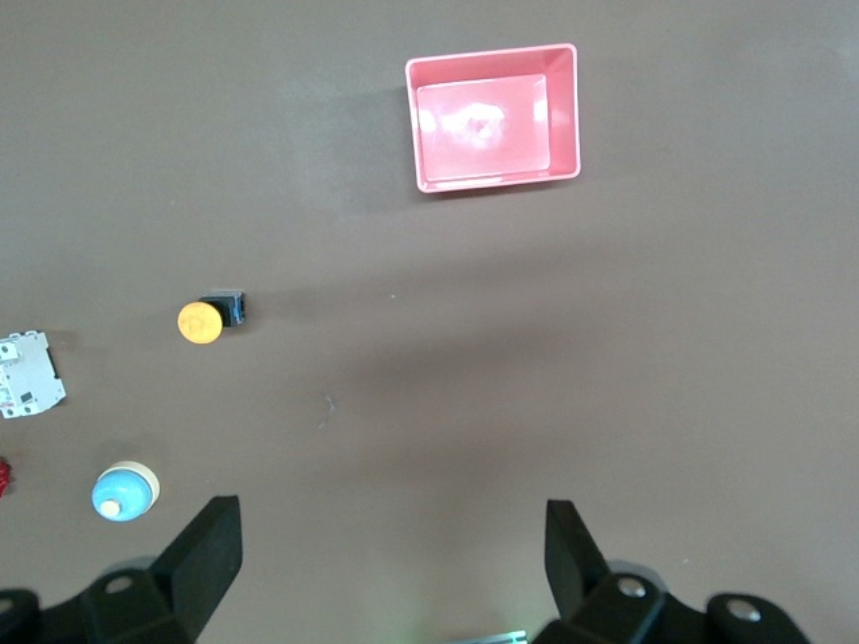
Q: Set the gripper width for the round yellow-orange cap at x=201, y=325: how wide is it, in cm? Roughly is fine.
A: 4 cm.
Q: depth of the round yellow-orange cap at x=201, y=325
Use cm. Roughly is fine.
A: 46 cm.
